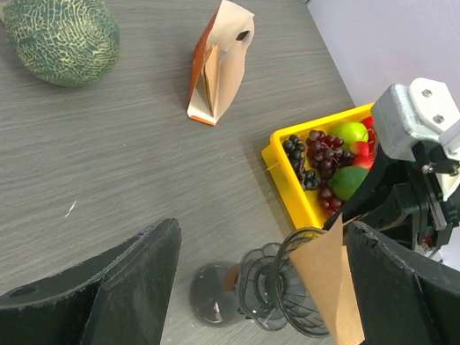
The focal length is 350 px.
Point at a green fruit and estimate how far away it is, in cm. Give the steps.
Pixel: (348, 178)
Endpoints: (335, 194), (357, 167)
Span in pixels = √((357 − 335)² + (194 − 167)²) = 35 px
True span ≈ 6.3 cm
Distance from the camera = focal length × true span ÷ span in pixels = 350 × 6.3 ÷ 35 = 63.0 cm
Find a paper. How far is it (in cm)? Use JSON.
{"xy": [320, 261], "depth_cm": 28.9}
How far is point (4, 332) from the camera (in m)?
0.05
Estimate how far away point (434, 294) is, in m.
0.07
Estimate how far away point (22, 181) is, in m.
0.39
